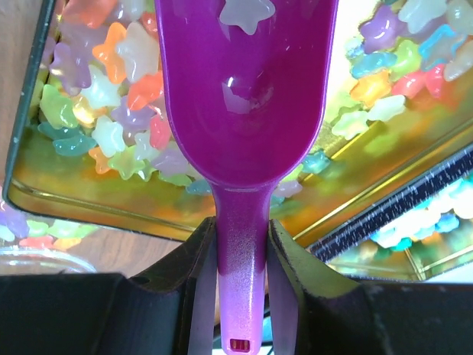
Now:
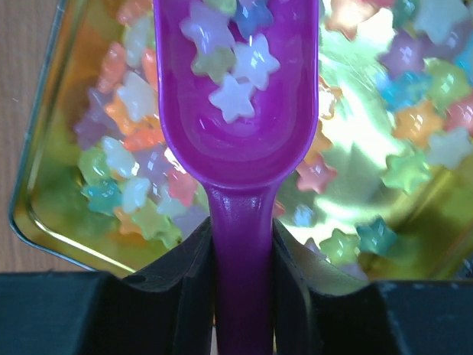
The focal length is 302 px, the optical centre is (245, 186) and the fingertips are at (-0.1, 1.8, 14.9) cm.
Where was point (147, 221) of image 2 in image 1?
[125, 164]
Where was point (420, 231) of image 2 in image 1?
[347, 159]
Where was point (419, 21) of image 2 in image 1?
[405, 14]
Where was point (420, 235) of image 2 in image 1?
[346, 162]
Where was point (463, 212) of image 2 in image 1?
[377, 149]
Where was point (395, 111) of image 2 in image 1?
[357, 76]
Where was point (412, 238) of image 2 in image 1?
[340, 163]
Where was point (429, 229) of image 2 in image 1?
[353, 158]
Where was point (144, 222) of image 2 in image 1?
[123, 165]
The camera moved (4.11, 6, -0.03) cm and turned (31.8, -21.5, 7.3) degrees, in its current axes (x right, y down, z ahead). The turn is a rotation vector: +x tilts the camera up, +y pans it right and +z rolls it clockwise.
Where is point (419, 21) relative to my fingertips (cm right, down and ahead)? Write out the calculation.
In image 1: (405, 14)
Lens distortion: small
With the camera's turn undone = (405, 14) rotated by (-31.8, 21.5, -7.3) degrees = (526, 151)
Disparity in y = 151 - 21 = 130 px
Pixels from centre = 151 - 186 = -35 px
Depth = (focal length · move down - pixels from centre · move ahead) / disparity = (302 · 6 - (-35) · (-0.03)) / 130 = (1812 - 1.05) / 130 = 1810.95 / 130 = 13.9 cm
Right of the camera ≈ 8.1 cm
Down from the camera ≈ -7.8 cm
From the fingertips = (right, down, depth) - fingertips = (8.1, -7.8, 13.9) - (-0.1, 1.8, 14.9) = (8.2, -9.6, -1.0) cm
If I closed now, would that point be between the fingertips? no
